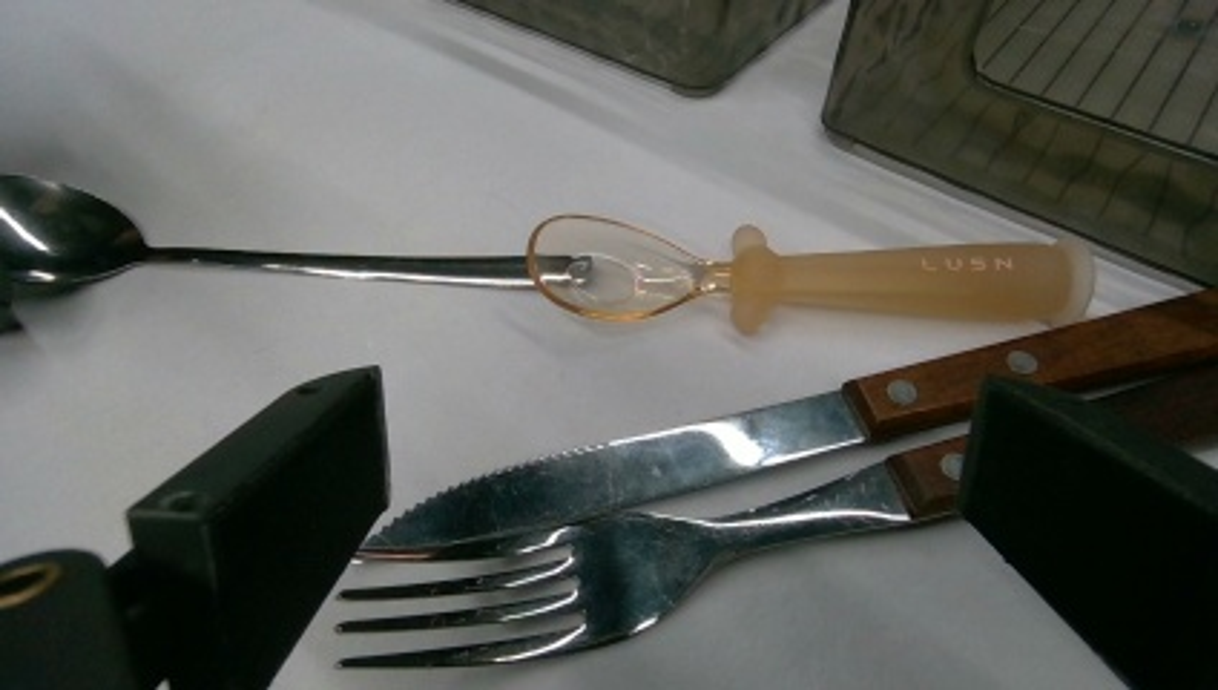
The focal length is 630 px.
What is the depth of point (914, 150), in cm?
17.6
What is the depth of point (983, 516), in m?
0.082
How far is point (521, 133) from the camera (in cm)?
20.4
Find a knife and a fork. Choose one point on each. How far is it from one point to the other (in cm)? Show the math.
Knife: at (575, 484), depth: about 12.9 cm
Fork: at (633, 559), depth: about 11.9 cm
Gap in the image plane: about 1.7 cm
Depth gap = 12.9 - 11.9 = 1.0 cm
Straight-line distance = sqrt(gap in the image plane^2 + depth gap^2) = sqrt(1.7^2 + 1.0^2) = 2.0 cm
